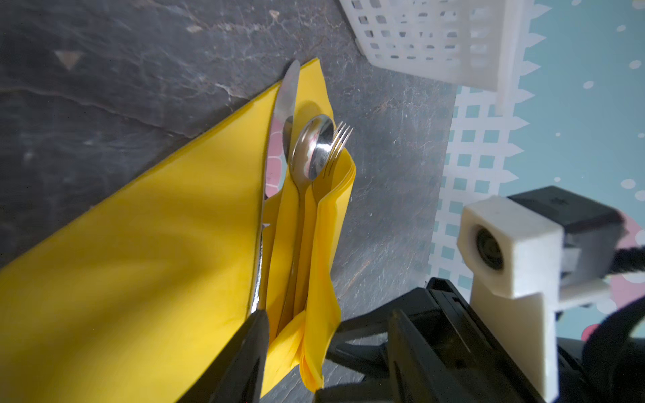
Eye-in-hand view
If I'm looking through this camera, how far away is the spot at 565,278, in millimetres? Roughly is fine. Around 91 millimetres.
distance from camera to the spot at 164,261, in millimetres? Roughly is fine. Roughly 94 millimetres from the viewpoint.
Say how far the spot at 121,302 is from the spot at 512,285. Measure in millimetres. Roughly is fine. About 151 millimetres.
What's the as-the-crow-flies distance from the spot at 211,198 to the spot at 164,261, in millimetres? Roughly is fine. That's roughly 30 millimetres.
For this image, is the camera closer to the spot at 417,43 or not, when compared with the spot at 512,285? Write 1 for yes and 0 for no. 0
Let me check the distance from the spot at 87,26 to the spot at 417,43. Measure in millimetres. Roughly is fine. Straight line: 157 millimetres.
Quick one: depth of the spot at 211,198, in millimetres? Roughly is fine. Around 106 millimetres.
